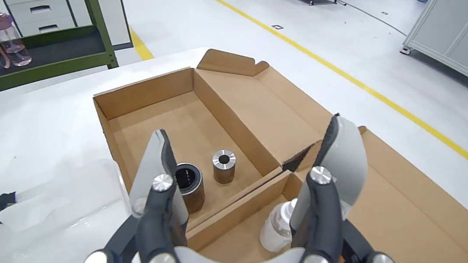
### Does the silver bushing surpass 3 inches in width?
nope

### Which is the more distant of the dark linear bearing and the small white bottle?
the dark linear bearing

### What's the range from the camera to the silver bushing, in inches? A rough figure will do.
about 13 inches

